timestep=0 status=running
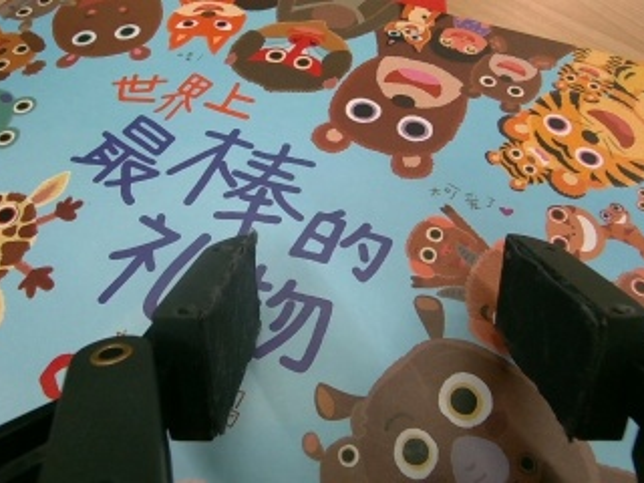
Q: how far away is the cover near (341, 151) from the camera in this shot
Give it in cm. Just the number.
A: 13.4
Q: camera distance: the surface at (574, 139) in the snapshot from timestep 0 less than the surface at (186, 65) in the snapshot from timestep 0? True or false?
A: true
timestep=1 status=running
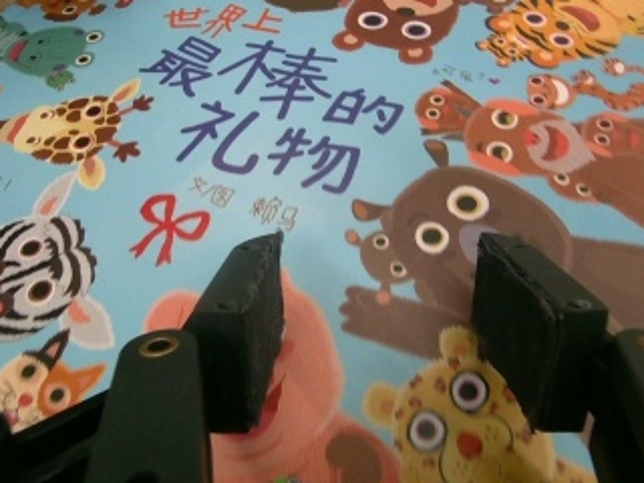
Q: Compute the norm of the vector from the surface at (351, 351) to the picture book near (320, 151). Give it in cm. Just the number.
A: 6.5
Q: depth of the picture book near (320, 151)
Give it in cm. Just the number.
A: 13.9
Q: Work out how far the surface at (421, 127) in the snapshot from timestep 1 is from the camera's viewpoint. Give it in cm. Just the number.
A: 14.1
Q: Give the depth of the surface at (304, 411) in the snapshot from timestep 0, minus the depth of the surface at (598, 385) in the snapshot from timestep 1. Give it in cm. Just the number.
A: 3.2
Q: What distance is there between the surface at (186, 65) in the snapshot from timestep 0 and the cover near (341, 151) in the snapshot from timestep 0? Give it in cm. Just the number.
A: 6.9
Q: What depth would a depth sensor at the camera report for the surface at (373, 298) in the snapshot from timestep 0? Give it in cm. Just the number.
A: 10.9
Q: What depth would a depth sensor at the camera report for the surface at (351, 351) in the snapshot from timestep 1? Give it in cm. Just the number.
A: 10.6
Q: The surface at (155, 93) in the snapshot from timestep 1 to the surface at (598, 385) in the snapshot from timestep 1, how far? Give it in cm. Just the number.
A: 15.9
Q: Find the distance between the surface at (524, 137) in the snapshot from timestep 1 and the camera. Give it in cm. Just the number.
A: 13.5
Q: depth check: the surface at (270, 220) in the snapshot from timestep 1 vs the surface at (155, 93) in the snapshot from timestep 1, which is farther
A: surface at (155, 93) in the snapshot from timestep 1
